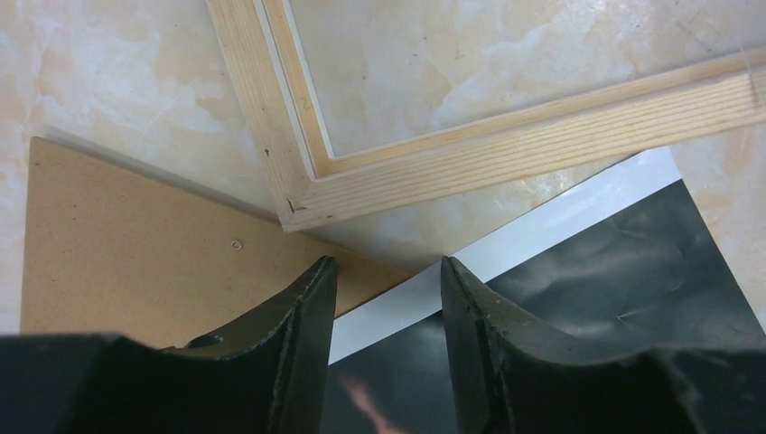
- How far ahead of the fingertips is the brown board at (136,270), measured along the gripper's pointing direction? I need it in millimeters.
- 8 millimetres
- To center the gripper on the brown board, go left or right?
- Left
